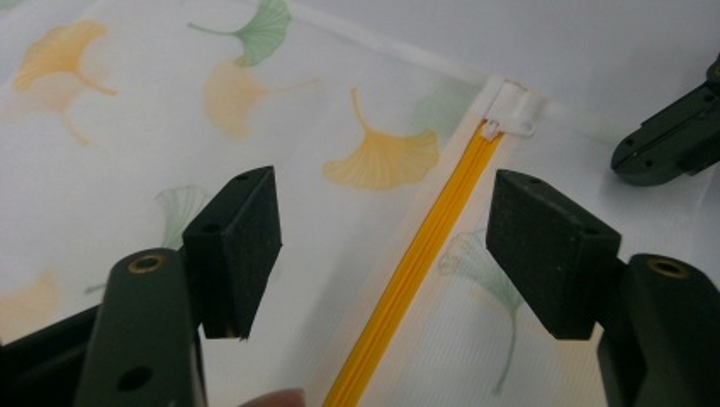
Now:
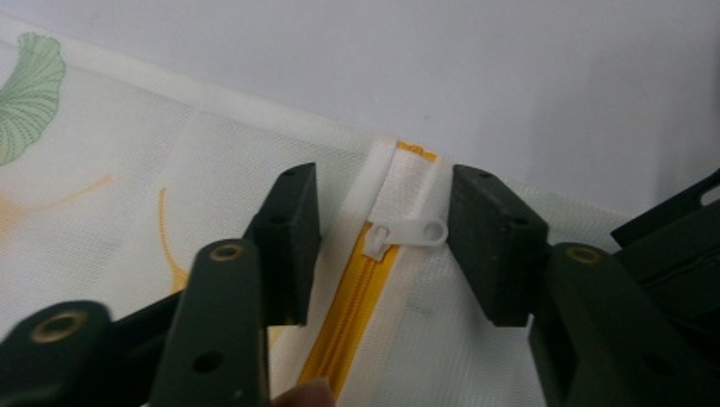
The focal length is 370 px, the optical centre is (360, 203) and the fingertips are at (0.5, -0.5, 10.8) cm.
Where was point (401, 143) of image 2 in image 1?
[508, 79]
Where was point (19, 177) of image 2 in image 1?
[260, 73]
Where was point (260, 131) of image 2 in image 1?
[415, 67]
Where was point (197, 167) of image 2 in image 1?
[376, 80]
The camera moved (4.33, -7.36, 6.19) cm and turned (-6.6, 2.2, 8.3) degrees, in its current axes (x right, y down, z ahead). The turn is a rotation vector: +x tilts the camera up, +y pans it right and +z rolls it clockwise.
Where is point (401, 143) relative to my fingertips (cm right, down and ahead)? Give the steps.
In image 1: (508, 79)
Lens distortion: small
With the camera's turn undone = (508, 79) rotated by (6.6, -2.2, -8.3) degrees = (476, 11)
Disparity in y = 11 - 143 = -132 px
Pixels from centre = 11 - 203 = -192 px
Depth = (focal length * move down - pixels from centre * move ahead) / disparity = (370 * (-7.36) - (-192) * 6.19) / (-132) = (-2723.2 - (-1188.48)) / (-132) = -1534.72 / (-132) = 11.6 cm
Right of the camera = (x - centre x) * depth / focal length = (401 - 360) * 11.6 / 370 = 1.3 cm
Down from the camera = (y - centre y) * depth / focal length = (143 - 203) * 11.6 / 370 = -1.9 cm
From the fingertips = (right, down, depth) - fingertips = (1.3, -1.9, 11.6) - (0.5, -0.5, 10.8) = (0.8, -1.4, 0.8) cm
Would closing now pinch that exact spot? maybe
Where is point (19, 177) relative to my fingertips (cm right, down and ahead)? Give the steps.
In image 1: (260, 73)
Lens distortion: small
With the camera's turn undone = (260, 73) rotated by (6.6, -2.2, -8.3) degrees = (217, 39)
Disparity in x = 217 - 19 = 198 px
Pixels from centre = 217 - 360 = -143 px
Depth = (focal length * move right - pixels from centre * move ahead) / disparity = (370 * 4.33 - (-143) * 6.19) / 198 = (1602.1 - (-885.17)) / 198 = 2487.27 / 198 = 12.6 cm
Right of the camera = (x - centre x) * depth / focal length = (19 - 360) * 12.6 / 370 = -11.6 cm
Down from the camera = (y - centre y) * depth / focal length = (177 - 203) * 12.6 / 370 = -0.9 cm
From the fingertips = (right, down, depth) - fingertips = (-11.6, -0.9, 12.6) - (0.5, -0.5, 10.8) = (-12.1, -0.4, 1.8) cm
Would closing now pinch that exact spot? no
